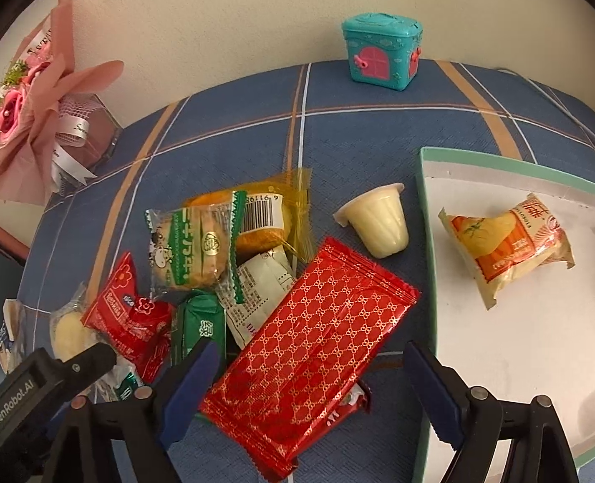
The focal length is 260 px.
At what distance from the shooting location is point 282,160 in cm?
21.5

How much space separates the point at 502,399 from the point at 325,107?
11.55 inches

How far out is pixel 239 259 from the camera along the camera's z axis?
0.532ft

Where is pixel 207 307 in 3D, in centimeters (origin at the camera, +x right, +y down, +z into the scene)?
(-5.2, 3.7, 13.7)

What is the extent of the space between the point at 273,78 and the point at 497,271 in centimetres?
35.0

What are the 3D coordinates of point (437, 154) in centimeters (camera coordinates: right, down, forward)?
(9.8, -6.5, 15.7)

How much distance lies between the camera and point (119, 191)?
0.903ft

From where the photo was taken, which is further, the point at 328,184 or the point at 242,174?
the point at 242,174

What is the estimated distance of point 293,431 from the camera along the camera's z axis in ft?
0.309

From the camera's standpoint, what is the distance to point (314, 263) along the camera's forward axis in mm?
137

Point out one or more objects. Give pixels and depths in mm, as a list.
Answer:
- large red foil packet [313,349]: 113 mm
- tray [457,349]: 120 mm

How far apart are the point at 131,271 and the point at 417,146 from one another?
0.808 feet

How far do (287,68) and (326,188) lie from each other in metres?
0.256

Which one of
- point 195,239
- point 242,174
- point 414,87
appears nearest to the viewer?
point 195,239

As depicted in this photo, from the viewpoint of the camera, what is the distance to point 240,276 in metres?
0.154

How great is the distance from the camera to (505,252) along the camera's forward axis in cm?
10.4

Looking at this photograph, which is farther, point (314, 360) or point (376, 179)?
point (376, 179)

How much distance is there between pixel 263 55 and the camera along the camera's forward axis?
308 mm
